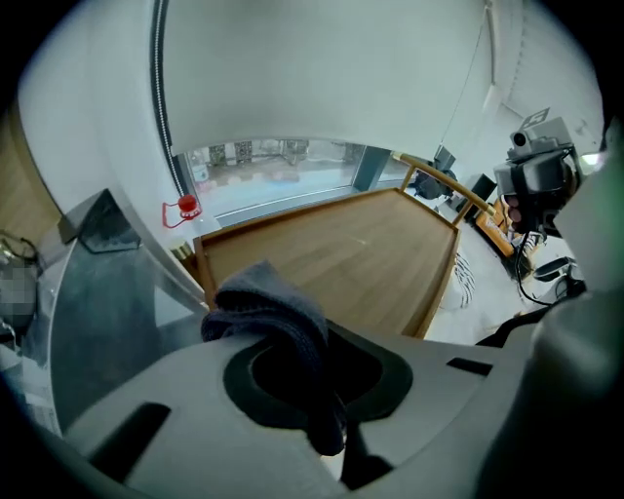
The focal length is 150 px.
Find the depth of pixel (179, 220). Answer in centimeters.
Somewhere near 20.0 cm.
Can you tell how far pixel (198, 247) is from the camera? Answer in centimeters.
The camera is 18.3 cm from pixel (198, 247).
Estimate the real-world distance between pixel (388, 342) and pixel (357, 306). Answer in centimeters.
They're about 12.9 cm apart.
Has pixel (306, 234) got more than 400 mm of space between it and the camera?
No
